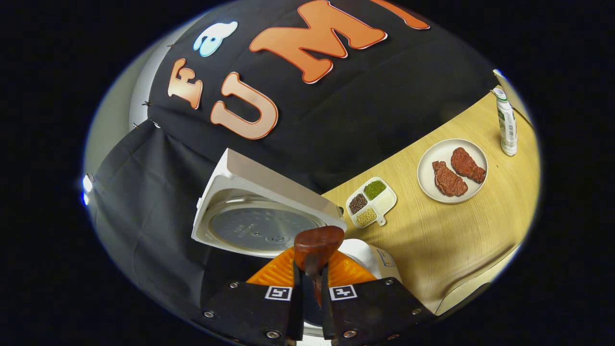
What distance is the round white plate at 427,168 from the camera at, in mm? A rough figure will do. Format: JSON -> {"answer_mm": 335}
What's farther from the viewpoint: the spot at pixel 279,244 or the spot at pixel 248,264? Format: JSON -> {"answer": "spot at pixel 248,264"}
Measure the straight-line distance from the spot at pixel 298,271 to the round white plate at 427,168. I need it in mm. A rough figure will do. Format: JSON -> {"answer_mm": 429}
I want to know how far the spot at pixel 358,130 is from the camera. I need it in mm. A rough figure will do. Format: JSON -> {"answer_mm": 543}
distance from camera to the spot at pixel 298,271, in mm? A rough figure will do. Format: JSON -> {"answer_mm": 89}
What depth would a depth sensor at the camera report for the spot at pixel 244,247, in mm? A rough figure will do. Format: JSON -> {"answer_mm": 268}
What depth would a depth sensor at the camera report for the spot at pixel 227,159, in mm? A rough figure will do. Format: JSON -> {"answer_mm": 127}
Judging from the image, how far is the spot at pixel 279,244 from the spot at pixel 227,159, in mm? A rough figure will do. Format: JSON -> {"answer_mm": 222}
